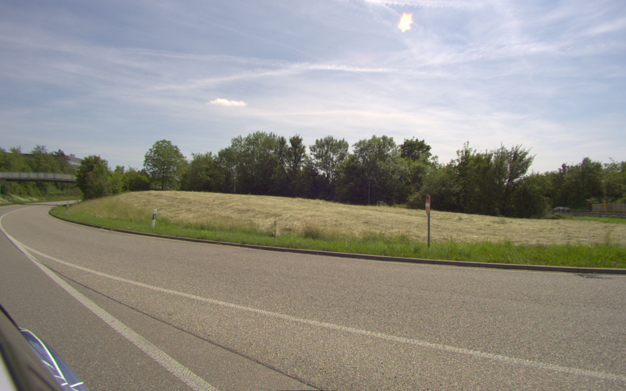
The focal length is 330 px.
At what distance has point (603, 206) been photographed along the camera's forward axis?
5169 cm

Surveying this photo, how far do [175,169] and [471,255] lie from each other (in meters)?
66.5

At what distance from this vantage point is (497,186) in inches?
1349

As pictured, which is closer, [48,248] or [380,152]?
[48,248]

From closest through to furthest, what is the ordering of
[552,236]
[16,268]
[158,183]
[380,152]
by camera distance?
[16,268] < [552,236] < [380,152] < [158,183]

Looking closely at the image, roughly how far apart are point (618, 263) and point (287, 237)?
29.7ft

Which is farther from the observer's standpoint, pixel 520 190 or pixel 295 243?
pixel 520 190

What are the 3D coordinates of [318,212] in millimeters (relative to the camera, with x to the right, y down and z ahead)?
(640, 1080, 19796)

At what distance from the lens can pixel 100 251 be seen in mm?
9946

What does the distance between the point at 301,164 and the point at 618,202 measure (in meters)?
52.2

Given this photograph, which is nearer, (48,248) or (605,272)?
(605,272)

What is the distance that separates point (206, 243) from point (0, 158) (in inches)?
3792

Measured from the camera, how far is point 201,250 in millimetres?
10198

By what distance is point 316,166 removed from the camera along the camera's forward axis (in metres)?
50.3

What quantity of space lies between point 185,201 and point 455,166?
3115 cm

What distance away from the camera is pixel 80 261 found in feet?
27.0

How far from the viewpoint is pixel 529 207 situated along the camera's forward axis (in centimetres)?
3372

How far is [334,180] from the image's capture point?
50.9 metres

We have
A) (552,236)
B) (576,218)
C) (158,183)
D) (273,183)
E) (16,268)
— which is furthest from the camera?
(158,183)

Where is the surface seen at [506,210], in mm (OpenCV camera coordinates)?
(20751, 1606, 34092)

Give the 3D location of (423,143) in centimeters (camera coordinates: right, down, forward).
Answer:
(2171, -923, 6118)

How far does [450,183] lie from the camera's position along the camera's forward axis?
122 ft

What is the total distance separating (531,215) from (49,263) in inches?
1531
